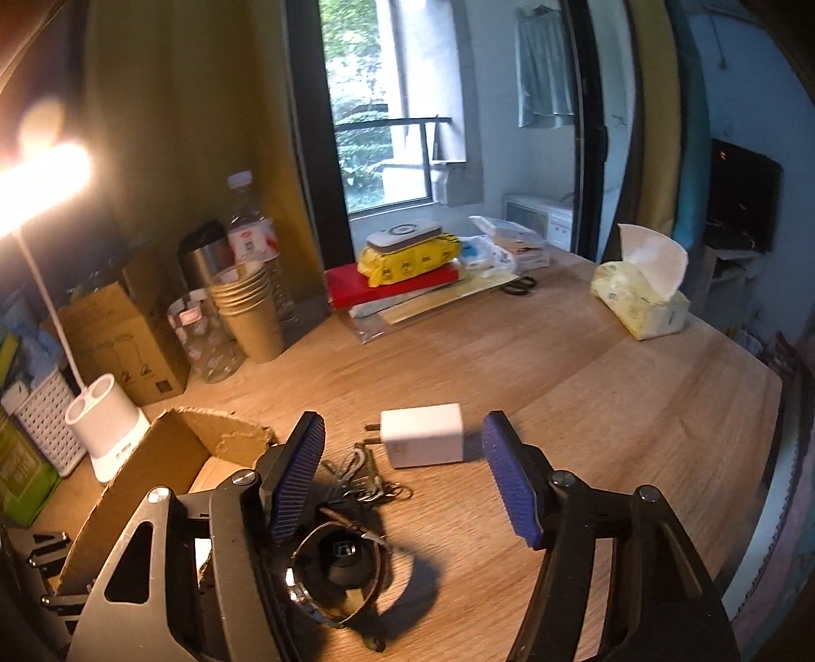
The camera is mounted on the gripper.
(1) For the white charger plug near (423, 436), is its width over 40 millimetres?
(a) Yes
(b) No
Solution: (a)
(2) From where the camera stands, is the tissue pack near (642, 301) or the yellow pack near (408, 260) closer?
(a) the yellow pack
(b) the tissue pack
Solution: (b)
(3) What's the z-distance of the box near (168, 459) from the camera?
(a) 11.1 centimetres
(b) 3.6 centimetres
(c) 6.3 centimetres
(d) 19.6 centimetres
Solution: (d)
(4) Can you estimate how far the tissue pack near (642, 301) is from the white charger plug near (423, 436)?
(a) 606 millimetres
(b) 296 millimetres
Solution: (b)
